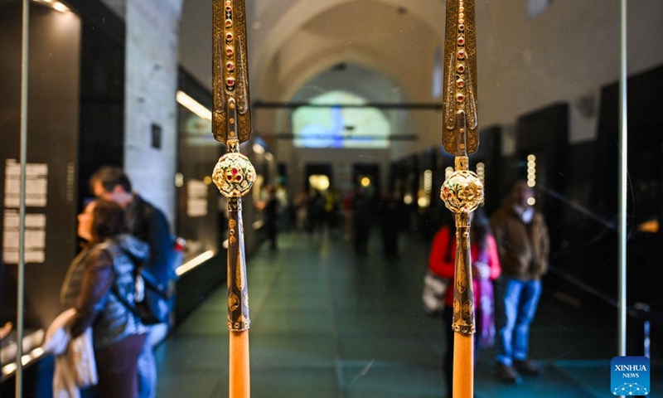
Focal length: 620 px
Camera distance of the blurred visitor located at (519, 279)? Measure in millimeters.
4802 millimeters
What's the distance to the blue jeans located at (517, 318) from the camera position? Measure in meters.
4.785 meters
